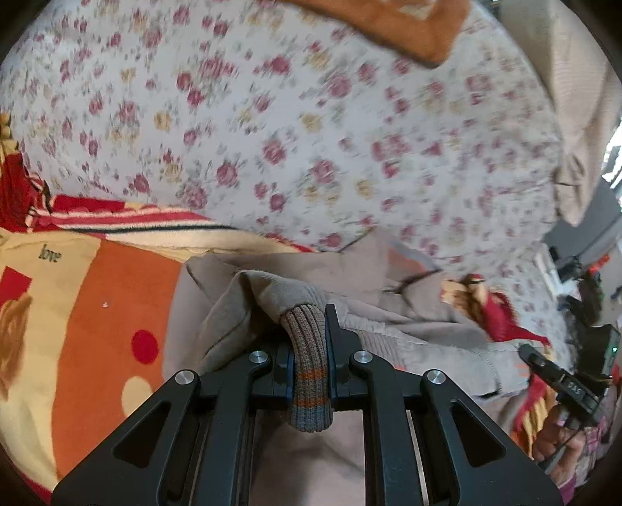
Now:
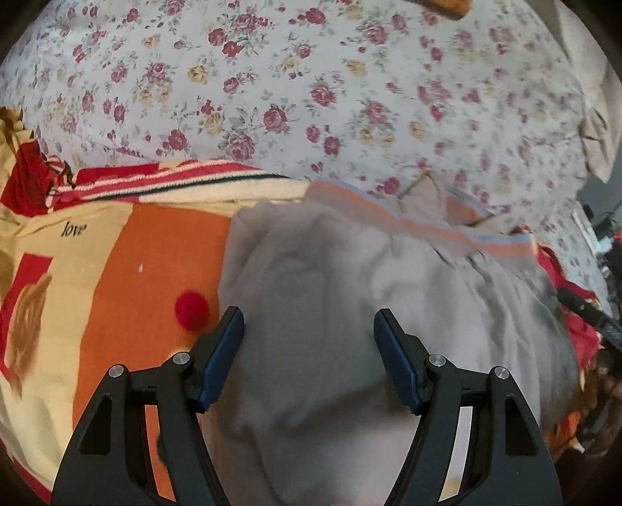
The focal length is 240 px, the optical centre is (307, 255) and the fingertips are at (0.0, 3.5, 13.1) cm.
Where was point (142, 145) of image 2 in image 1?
[111, 182]
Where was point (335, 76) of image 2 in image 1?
[288, 133]
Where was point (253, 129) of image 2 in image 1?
[206, 182]
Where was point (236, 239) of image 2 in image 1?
[185, 285]
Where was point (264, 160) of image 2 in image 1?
[215, 211]
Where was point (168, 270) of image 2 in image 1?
[127, 308]
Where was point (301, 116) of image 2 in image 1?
[251, 172]
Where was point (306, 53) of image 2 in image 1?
[264, 107]
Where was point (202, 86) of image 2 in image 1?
[165, 134]
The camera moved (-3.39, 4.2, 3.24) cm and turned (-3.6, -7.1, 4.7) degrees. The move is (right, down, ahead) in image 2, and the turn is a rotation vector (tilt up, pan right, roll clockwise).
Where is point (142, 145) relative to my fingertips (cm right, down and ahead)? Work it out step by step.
Match in image 1: (111, 182)
Lens distortion: too large to triangulate
Estimated depth ≈ 20.9 cm
Right of the camera ≈ -19.3 cm
Down from the camera ≈ -12.7 cm
From the fingertips = (right, down, depth) - fingertips = (-19.3, -12.7, 20.9) - (0.0, 3.5, 13.1) = (-19.3, -16.2, 7.8) cm
Would closing now pinch that exact spot? no
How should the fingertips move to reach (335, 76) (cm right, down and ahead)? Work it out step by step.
Match in image 1: (288, 133)
Lens distortion: too large to triangulate
Estimated depth ≈ 21.0 cm
Right of the camera ≈ 3.0 cm
Down from the camera ≈ -19.7 cm
From the fingertips = (right, down, depth) - fingertips = (3.0, -19.7, 21.0) - (0.0, 3.5, 13.1) = (3.0, -23.2, 7.9) cm
Would closing now pinch that exact spot? no
